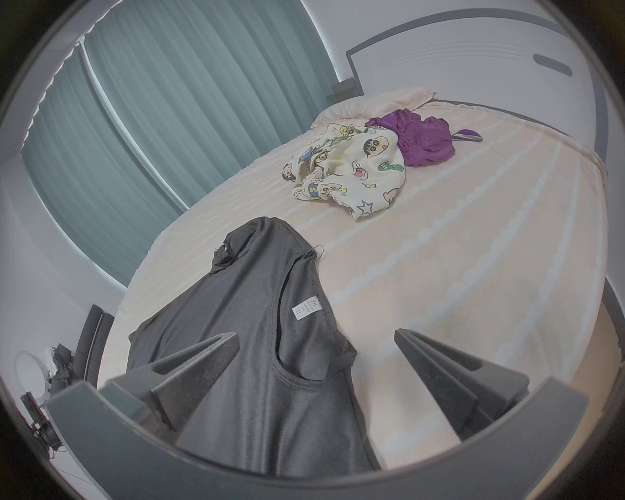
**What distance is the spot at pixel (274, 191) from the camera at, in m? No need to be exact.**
0.48 metres

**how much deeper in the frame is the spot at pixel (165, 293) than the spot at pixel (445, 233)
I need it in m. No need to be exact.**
0.21 metres

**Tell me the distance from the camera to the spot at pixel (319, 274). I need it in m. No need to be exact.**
0.22 metres

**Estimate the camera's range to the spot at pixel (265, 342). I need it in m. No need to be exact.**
0.18 metres

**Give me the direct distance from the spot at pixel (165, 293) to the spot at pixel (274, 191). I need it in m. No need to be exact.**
0.44 metres

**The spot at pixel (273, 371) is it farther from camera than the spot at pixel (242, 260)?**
no

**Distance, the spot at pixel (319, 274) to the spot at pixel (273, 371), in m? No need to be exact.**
0.13 metres

